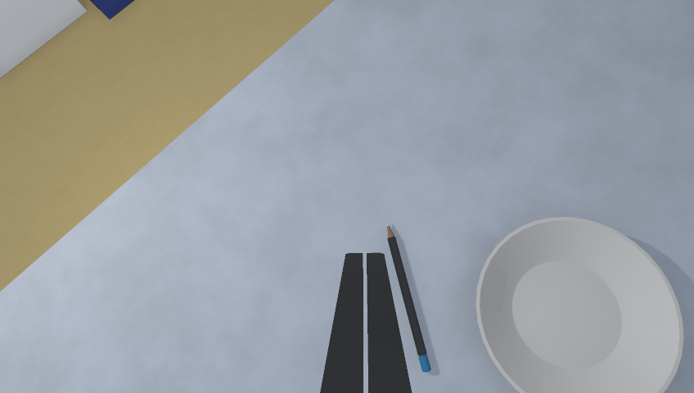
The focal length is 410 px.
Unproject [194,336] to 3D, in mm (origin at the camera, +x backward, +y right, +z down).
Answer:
(-364, -136, 125)

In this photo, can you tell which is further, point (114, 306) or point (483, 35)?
point (483, 35)

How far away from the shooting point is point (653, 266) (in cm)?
33.0

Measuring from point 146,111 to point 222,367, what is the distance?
1227mm

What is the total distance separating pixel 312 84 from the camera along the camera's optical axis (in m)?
0.434

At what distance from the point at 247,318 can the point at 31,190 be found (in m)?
1.318

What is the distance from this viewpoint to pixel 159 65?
4.629 feet

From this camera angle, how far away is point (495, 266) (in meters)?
0.343

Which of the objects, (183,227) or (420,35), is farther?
(420,35)

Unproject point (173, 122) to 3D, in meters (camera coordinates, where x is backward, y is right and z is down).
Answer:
(-1.338, -0.569, -0.242)

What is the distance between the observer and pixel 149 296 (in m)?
0.379

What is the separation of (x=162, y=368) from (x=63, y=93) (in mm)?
1421

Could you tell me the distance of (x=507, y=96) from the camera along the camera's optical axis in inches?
16.21

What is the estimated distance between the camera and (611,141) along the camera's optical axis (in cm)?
38.9

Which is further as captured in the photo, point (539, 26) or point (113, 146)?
point (113, 146)

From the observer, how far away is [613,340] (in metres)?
0.333

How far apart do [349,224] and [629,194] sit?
0.256 metres
